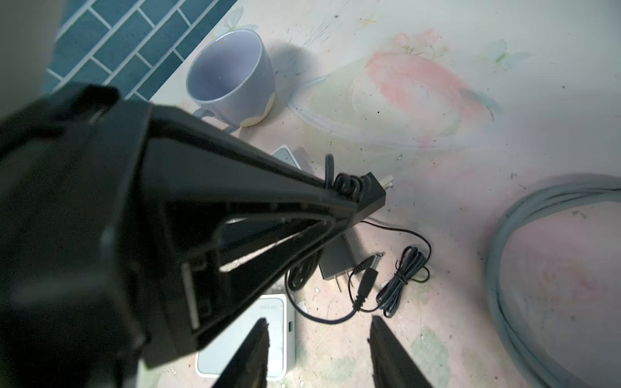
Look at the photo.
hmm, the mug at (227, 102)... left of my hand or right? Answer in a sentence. With respect to the fingers, the mug at (227, 102) is located on the left.
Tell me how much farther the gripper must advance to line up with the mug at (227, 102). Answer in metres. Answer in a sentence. Moving straight along its axis, the tool tip reaches the level of the mug at (227, 102) after 0.238 metres.
